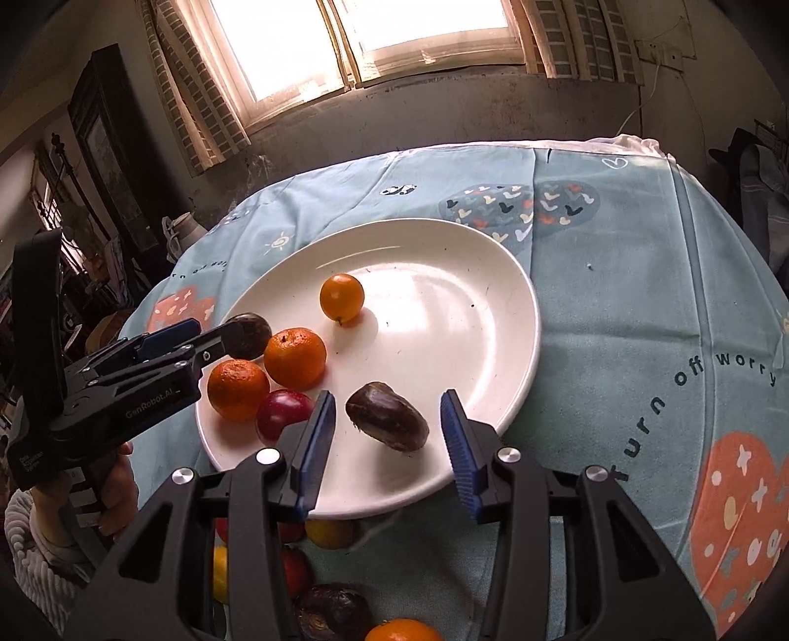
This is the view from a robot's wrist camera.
Operator: Suppose someone stood far beyond both objects, looking straight back toward the camera. Which would be farther from them, the small orange @ column 294, row 357 or the dark oblong fruit @ column 376, row 410?
Robot: the dark oblong fruit
Operator: To focus on the dark oblong fruit @ column 376, row 410 instead of the small orange @ column 294, row 357, should a photographer set the lens nearer or farther?
Robot: nearer
